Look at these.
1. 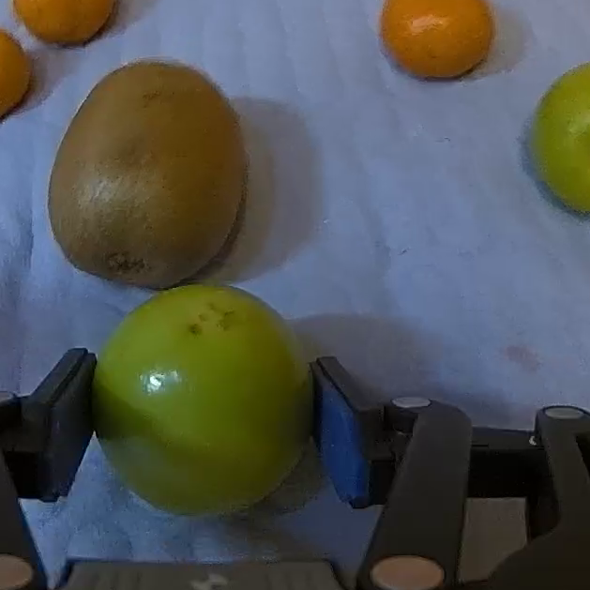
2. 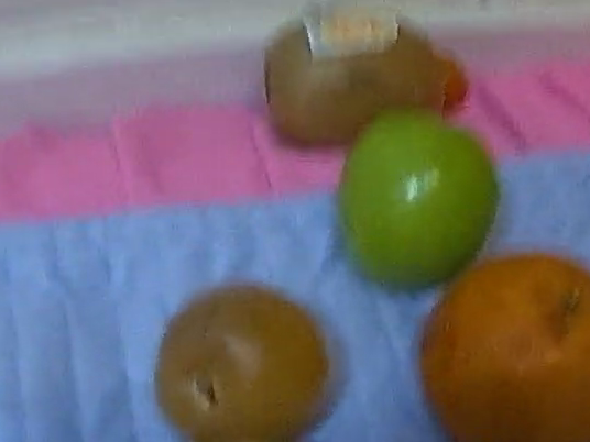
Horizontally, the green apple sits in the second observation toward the right.
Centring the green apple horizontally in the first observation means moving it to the right.
